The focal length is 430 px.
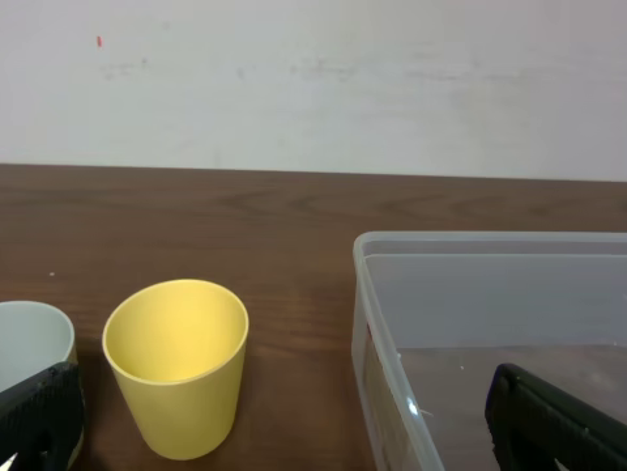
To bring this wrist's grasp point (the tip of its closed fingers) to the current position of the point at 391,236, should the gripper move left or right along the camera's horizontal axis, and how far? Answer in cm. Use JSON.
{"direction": "right", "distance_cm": 6.1}

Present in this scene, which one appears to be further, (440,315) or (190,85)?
(190,85)

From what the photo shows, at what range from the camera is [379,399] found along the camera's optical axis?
0.219 meters

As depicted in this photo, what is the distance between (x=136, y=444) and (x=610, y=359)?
35.2 centimetres

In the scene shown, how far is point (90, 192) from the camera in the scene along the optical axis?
1.694 feet

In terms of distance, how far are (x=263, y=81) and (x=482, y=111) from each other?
296mm

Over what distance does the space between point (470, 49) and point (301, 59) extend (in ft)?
0.695

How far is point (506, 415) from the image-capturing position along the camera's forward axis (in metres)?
0.087

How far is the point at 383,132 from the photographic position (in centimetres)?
59.0

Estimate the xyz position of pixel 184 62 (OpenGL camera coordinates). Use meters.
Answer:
(-0.162, 0.218, -0.521)

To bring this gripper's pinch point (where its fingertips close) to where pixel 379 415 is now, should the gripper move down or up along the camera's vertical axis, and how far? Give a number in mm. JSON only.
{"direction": "down", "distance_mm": 63}

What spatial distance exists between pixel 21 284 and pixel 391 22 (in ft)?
1.612

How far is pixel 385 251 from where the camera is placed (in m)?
0.295

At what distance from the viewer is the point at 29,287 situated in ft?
1.171

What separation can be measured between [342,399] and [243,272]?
160 mm

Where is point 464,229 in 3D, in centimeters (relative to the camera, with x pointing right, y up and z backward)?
(17.4, 0.7, -50.8)

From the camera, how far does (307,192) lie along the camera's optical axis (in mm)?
559

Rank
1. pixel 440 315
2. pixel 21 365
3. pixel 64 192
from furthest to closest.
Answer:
pixel 64 192
pixel 440 315
pixel 21 365

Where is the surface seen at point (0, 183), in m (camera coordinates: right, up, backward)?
(-0.409, 0.068, -0.519)

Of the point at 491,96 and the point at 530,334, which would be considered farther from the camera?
the point at 491,96

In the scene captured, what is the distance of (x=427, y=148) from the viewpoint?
1.994ft

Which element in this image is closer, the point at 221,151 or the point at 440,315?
the point at 440,315

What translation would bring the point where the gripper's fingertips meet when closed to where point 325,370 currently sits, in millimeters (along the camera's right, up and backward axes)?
(17, -65, -216)

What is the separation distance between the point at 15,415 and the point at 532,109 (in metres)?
0.656

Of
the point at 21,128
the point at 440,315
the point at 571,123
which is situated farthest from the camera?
the point at 571,123

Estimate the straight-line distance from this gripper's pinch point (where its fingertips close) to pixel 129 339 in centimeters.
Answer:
16.4

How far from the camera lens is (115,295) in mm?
359
